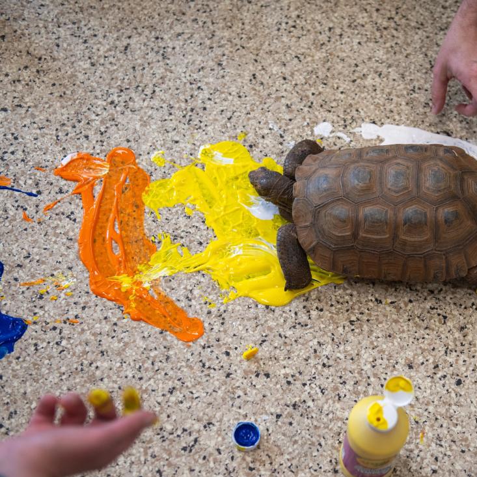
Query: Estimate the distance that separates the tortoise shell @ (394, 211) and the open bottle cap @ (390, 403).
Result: approx 0.287 metres
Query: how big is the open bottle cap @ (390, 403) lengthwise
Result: Looks like 0.063 metres.
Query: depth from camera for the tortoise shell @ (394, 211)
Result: The camera is 0.990 metres from the tortoise shell @ (394, 211).
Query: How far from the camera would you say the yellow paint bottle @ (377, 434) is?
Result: It's 0.807 metres away.
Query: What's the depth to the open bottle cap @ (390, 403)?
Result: Roughly 0.800 metres from the viewpoint.
